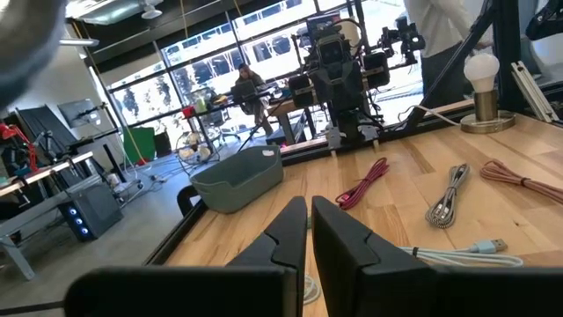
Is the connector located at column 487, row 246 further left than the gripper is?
no
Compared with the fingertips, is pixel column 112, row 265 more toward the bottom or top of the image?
bottom
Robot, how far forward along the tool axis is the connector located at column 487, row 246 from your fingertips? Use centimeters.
approx. 16.3 centimetres
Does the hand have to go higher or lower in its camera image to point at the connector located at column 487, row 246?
down
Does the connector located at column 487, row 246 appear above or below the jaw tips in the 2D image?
below
